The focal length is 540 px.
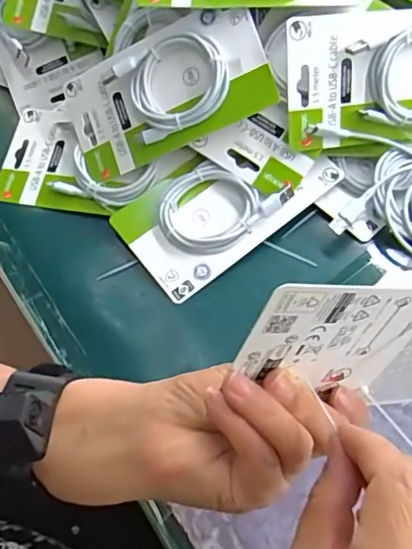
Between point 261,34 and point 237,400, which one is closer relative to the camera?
point 237,400

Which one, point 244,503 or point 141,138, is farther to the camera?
point 141,138

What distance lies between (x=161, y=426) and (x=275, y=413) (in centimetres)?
6.7

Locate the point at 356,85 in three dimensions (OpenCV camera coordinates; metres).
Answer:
(0.120, -0.150, 0.424)

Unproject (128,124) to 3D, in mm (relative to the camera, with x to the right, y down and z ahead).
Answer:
(-67, -129, 465)

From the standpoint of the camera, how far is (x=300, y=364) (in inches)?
9.80

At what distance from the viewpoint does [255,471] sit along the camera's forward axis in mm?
247

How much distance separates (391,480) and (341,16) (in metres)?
0.348

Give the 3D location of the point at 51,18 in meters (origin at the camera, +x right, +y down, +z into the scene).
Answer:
(-0.150, -0.248, 0.521)

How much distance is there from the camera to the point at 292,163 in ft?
1.464

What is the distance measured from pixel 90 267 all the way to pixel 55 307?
0.042 m

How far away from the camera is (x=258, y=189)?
1.478ft

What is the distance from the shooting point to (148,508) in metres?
0.352

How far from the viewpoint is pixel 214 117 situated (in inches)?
17.08

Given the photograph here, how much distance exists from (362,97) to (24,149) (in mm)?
308

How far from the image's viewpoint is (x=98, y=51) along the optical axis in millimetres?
531

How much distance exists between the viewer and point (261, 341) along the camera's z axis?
0.743ft

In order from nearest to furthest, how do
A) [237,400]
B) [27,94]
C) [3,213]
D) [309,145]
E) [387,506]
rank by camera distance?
[387,506], [237,400], [309,145], [3,213], [27,94]

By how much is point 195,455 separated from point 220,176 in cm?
25.5

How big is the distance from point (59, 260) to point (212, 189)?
5.58 inches

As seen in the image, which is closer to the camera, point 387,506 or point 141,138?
point 387,506

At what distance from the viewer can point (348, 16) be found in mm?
406

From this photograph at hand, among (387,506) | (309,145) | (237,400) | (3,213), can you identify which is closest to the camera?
(387,506)
